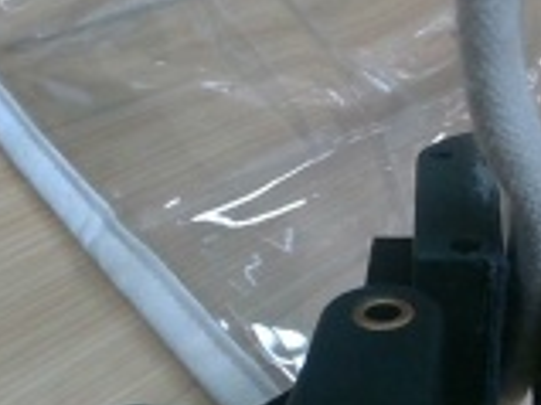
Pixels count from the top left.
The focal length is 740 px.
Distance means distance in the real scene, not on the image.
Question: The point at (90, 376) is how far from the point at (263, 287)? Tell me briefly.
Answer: ~4cm

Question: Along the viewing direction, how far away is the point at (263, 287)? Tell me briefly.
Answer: Somewhere near 18cm.

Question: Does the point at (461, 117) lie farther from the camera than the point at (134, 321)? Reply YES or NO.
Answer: YES

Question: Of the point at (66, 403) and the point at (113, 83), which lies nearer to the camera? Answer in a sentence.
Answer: The nearer one is the point at (66, 403).

